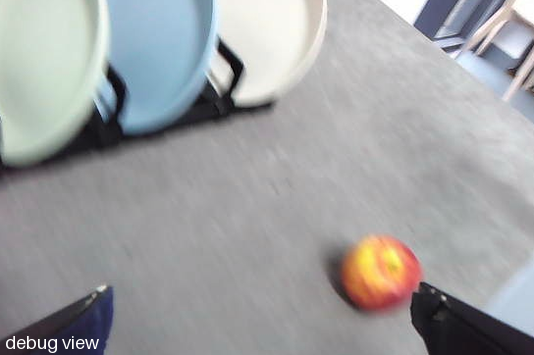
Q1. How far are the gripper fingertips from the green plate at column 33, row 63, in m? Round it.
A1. 0.39

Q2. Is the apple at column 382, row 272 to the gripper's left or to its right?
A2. right

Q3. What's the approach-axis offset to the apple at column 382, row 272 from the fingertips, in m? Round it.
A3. 0.26

